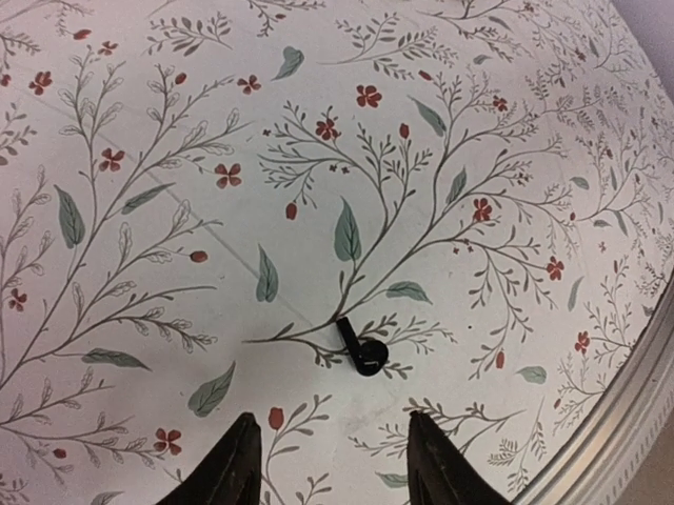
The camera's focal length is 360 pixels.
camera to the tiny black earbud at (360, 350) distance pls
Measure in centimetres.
roughly 16.3 centimetres
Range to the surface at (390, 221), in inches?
roughly 7.3 inches
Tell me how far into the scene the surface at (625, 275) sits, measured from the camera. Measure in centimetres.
roughly 24.1 centimetres
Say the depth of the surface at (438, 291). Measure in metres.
roughly 0.188 metres
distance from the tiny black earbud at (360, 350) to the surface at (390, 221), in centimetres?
roughly 6.8 centimetres
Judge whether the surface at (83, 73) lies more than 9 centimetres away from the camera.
yes
